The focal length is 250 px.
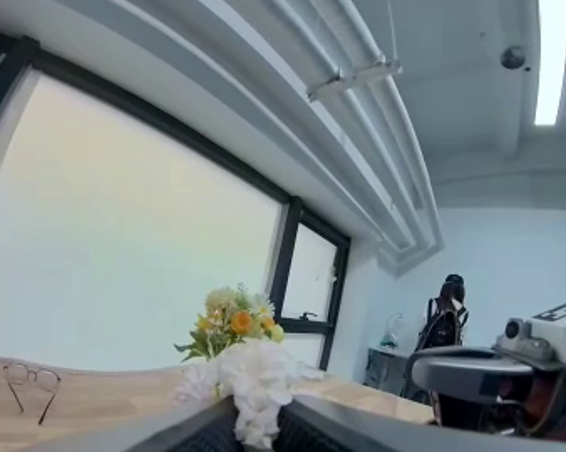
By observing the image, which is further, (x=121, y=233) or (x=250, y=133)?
(x=250, y=133)

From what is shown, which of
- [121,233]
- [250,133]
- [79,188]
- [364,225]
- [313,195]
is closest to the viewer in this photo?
[79,188]

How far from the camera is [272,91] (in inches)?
46.69

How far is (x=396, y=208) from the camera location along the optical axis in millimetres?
2188

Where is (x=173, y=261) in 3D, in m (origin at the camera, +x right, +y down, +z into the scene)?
(-0.521, 0.163, 1.119)

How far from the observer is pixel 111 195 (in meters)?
0.92

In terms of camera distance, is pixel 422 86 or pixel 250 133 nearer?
pixel 250 133

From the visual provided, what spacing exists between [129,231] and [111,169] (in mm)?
277

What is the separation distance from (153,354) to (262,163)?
1.15 metres

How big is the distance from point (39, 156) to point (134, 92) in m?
0.47

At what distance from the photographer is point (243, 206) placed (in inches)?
58.91

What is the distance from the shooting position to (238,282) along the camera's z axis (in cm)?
143.3

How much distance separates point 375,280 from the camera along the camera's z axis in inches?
89.71

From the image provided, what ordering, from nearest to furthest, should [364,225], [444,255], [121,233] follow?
[121,233] → [364,225] → [444,255]

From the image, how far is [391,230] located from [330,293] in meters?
0.94

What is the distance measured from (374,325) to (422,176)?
1.52m

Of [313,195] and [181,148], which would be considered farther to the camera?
[313,195]

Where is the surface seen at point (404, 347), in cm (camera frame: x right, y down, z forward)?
(139.8, 131.0, 251.5)

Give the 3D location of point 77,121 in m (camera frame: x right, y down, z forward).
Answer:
(-0.804, -0.460, 0.814)

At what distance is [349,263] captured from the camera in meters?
2.35

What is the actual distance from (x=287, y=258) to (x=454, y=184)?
2.53 m

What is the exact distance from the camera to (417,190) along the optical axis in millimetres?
1779

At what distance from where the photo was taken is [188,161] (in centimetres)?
122.0
